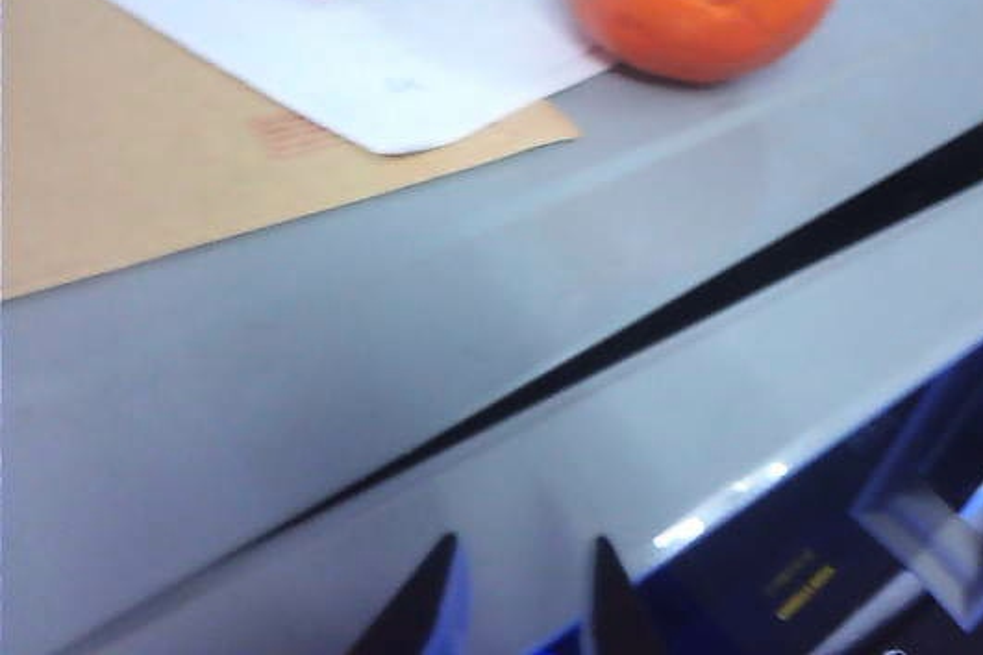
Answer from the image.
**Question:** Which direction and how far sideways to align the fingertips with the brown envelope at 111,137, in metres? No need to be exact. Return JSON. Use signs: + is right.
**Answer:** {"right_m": -0.09}

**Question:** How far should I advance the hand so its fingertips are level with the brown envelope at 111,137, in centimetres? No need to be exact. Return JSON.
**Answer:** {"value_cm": 9}

